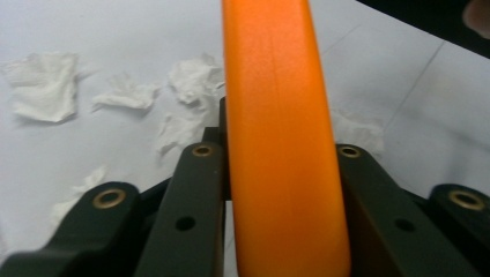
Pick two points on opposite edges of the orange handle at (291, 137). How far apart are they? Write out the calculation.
Actual span ≈ 3.0 cm
Edge pixels: (229, 142), (332, 134)
Span in pixels = sqrt((332 - 229)^2 + (142 - 134)^2) = 103 px
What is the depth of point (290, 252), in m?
0.061
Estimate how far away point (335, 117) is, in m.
0.211
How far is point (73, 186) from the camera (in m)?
0.150
